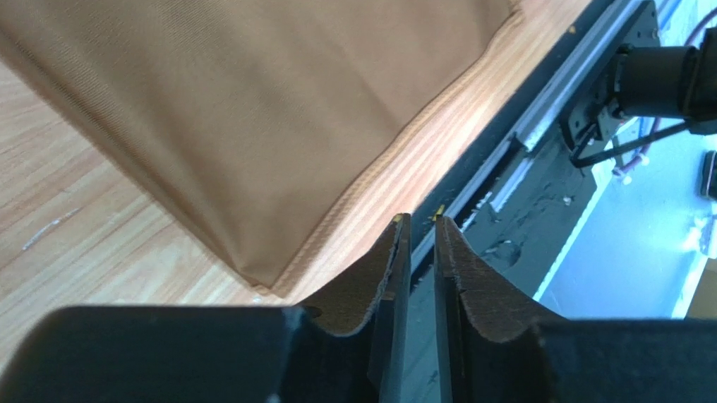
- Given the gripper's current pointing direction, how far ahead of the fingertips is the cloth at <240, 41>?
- about 8 cm
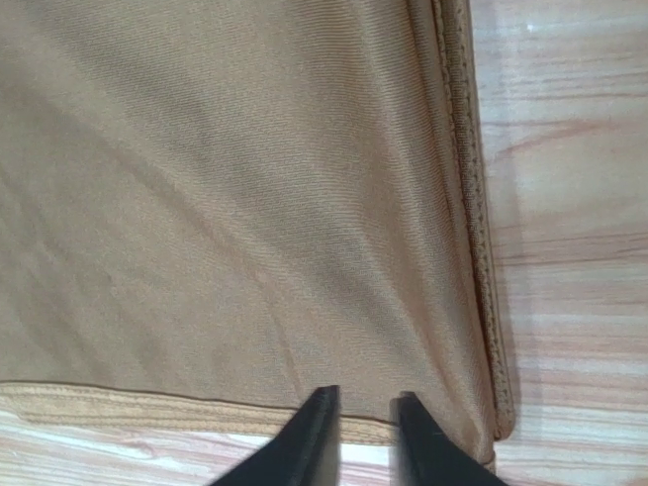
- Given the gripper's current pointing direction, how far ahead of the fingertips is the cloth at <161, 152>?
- about 8 cm
